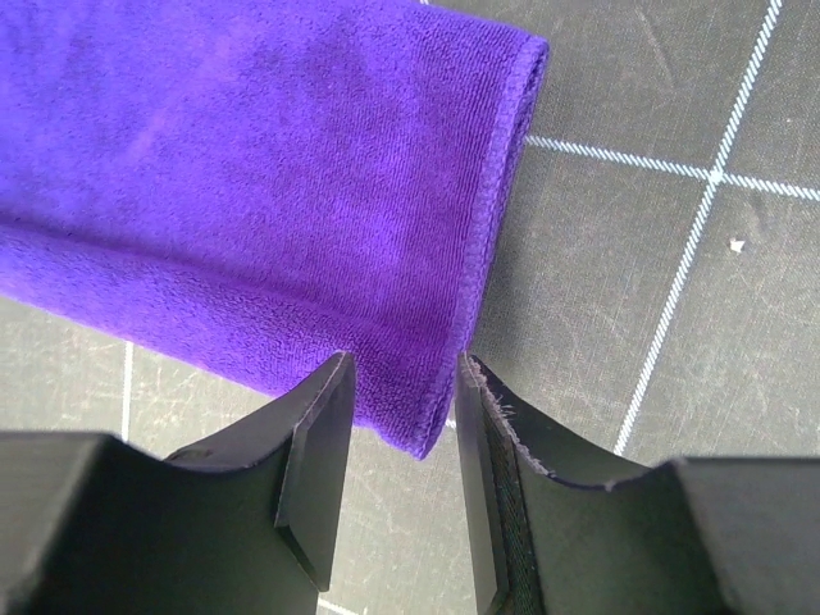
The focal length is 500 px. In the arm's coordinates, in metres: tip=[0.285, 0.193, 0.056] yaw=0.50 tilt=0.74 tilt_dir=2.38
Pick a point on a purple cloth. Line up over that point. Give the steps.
Purple cloth: at (251, 188)
Spot straight below the gripper: (411, 358)
Gap right in the picture ≈ -0.063 m
Gap up in the picture ≈ 0.053 m
Picture right, in the arm's axes = (cos(yaw), sin(yaw)) = (cos(0.50), sin(0.50)) = (0.878, 0.479)
Picture up, in the arm's axes = (-sin(yaw), cos(yaw)) = (-0.479, 0.878)
Move = gap right × picture right + gap up × picture up = -0.063 × (0.878, 0.479) + 0.053 × (-0.479, 0.878) = (-0.081, 0.016) m
Target = tip + move = (0.285, 0.193) + (-0.081, 0.016) = (0.204, 0.209) m
Distance to move = √((-0.081)² + 0.016²) = 0.083 m
Already lined up (within 0.02 m)? 0.083 ≥ 0.02, so no
